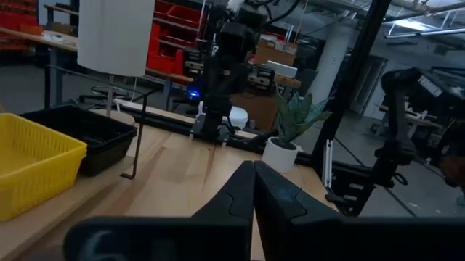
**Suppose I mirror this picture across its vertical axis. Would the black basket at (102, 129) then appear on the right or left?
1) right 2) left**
1

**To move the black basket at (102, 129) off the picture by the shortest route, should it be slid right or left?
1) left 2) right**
1

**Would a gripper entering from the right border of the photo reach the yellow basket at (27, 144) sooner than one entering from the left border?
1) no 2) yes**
1

